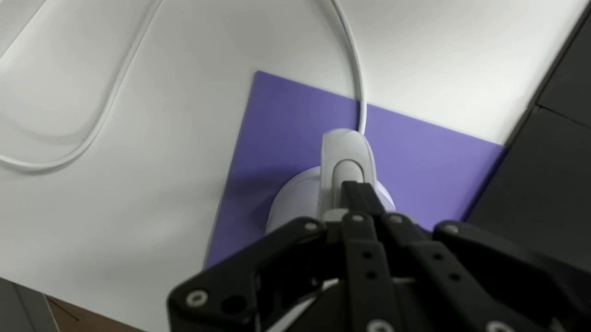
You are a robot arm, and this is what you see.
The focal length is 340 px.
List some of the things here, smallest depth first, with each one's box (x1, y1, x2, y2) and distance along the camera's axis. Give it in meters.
1. white cable: [331, 0, 367, 135], 0.325 m
2. purple square mat: [206, 71, 504, 267], 0.345 m

